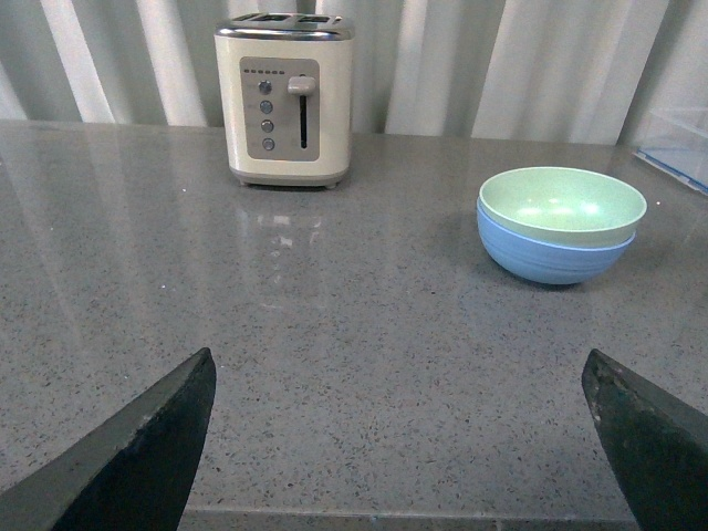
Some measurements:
<question>Which direction, left or right, aligns the end effector with the blue bowl at pixel (537, 260)?
A: right B: left</question>
<answer>A: right</answer>
<question>Does reaching the green bowl at pixel (571, 207) mean moving the hand left or right?
A: left B: right</question>
<answer>B: right</answer>
<question>Give me the depth of the green bowl at pixel (571, 207).
A: 17 in B: 25 in</question>
<answer>A: 17 in</answer>
<question>At what distance from the camera does the blue bowl at pixel (537, 260) appear?
A: 7 in B: 14 in</question>
<answer>B: 14 in</answer>
